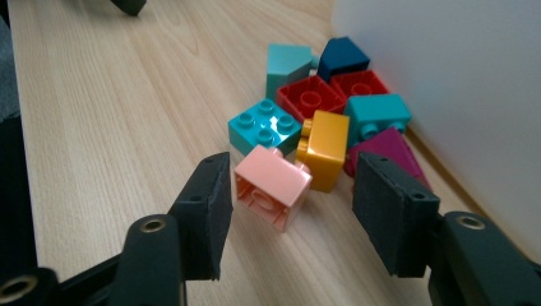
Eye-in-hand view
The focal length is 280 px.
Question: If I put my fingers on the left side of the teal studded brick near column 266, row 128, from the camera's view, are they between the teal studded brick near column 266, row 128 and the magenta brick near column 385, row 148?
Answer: No.

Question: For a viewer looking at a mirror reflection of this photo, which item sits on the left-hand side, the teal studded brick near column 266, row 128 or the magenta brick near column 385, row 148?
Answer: The magenta brick.

